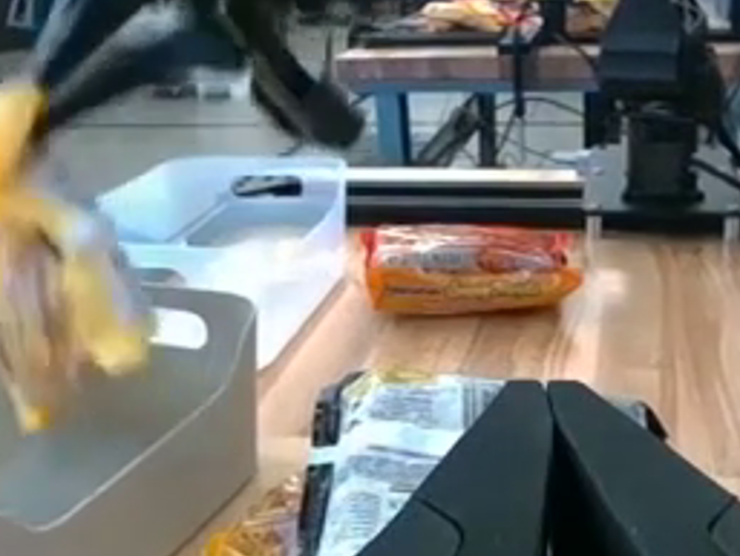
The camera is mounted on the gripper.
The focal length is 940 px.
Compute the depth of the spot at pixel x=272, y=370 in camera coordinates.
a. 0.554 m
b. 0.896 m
a
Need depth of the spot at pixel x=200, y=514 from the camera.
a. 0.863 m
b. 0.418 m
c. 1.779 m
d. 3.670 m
b
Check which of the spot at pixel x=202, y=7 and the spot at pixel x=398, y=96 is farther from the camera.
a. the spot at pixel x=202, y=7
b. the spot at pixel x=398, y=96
b
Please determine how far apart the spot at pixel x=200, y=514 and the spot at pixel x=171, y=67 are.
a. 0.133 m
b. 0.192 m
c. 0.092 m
b
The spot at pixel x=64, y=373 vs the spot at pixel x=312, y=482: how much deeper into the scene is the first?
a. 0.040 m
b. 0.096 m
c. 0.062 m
c
